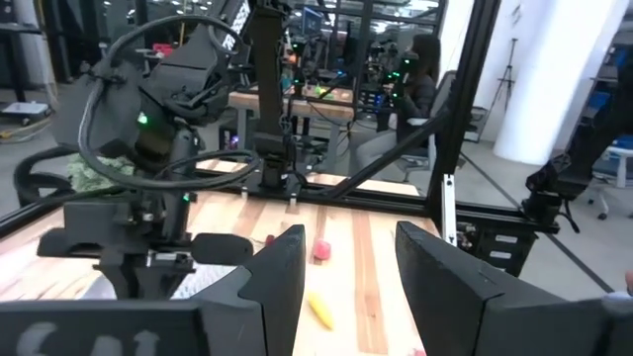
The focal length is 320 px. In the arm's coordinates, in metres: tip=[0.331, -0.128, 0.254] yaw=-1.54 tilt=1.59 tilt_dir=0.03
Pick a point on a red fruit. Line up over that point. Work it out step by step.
Red fruit: at (321, 251)
Spot straight below the gripper: below the picture
Error right in the picture ≈ 0.030 m
Error up in the picture ≈ 0.360 m
Picture right, in the arm's axes = (cos(yaw), sin(yaw)) = (cos(-1.54), sin(-1.54)) = (0.031, -1.000)
Picture up, in the arm's axes = (-sin(yaw), cos(yaw)) = (1.000, 0.031)
Move = error right × picture right + error up × picture up = 0.030 × (0.031, -1.000) + 0.360 × (1.000, 0.031) = (0.361, -0.019) m
New position = tip + move = (0.331, -0.128) + (0.361, -0.019) = (0.692, -0.147) m
Length of the move = √(0.361² + (-0.019)²) = 0.361 m
Lined up already (within 0.02 m)? 0.361 ≥ 0.02, so no
